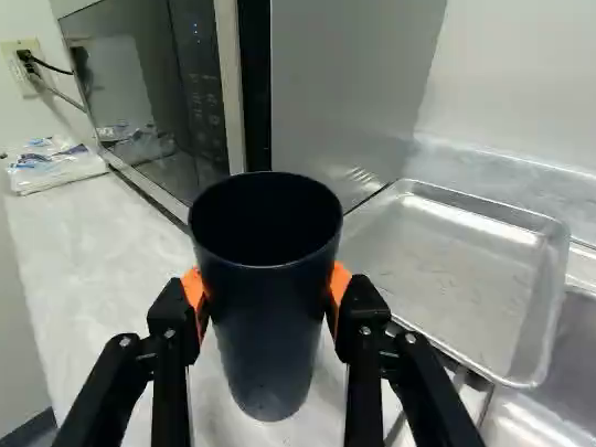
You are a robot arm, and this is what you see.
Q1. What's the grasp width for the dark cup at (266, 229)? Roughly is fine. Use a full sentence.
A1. Measured across, the dark cup at (266, 229) comes to 6 cm.

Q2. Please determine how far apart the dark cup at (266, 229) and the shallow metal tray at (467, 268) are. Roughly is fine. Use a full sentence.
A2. The distance separating the dark cup at (266, 229) and the shallow metal tray at (467, 268) is roughly 31 cm.

